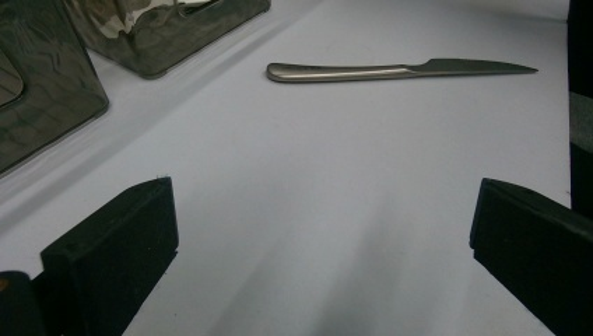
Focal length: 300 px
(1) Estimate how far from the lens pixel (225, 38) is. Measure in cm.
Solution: 25.1 centimeters.
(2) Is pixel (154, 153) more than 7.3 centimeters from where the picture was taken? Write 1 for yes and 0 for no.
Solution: 1
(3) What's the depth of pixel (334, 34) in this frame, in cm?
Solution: 27.4 centimeters.
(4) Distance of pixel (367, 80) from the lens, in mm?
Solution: 234 millimeters.
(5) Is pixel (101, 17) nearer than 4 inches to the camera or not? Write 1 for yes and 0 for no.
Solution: 0
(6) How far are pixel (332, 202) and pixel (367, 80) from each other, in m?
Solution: 0.117 meters.
